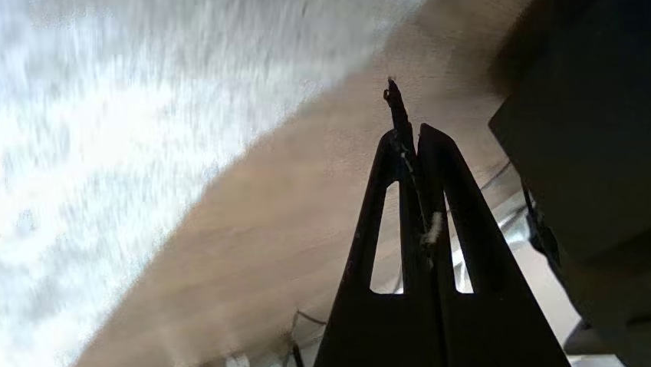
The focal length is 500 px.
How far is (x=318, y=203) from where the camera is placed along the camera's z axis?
19.08 inches

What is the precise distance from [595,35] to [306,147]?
7.84 inches

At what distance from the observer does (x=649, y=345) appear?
23.1 centimetres

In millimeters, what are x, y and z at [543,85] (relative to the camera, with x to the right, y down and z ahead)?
(139, -62, 306)

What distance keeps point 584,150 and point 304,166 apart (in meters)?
0.199

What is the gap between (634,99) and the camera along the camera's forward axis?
246 mm

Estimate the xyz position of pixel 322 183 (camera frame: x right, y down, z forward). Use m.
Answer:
(-0.001, 0.000, 0.439)

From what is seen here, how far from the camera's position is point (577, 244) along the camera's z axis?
30.1 cm

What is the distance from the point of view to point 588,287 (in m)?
0.275

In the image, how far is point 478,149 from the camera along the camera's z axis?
23.89 inches

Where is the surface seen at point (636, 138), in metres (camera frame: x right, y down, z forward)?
(0.165, -0.024, 0.248)

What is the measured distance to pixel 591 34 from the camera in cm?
26.5

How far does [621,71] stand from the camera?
0.251 m

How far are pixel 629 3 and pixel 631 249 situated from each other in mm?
129

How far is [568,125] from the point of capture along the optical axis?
0.292 m
